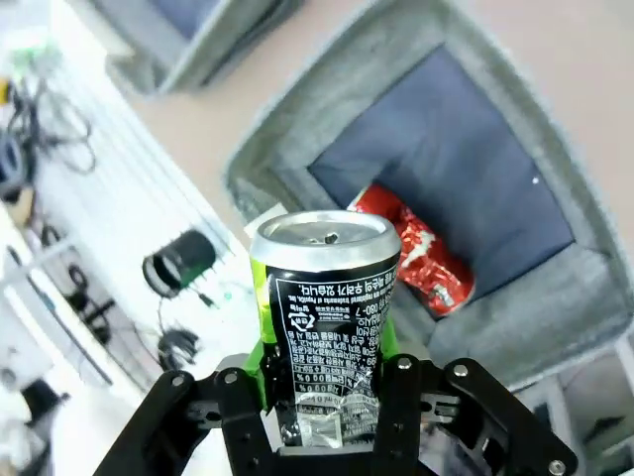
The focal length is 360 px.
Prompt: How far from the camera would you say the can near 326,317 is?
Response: 0.10 metres.

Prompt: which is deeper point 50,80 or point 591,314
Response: Point 50,80.

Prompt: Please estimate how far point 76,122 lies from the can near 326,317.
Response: 0.58 metres.

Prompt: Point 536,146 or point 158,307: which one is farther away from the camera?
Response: Point 158,307.

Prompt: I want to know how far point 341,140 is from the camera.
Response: 0.30 metres.

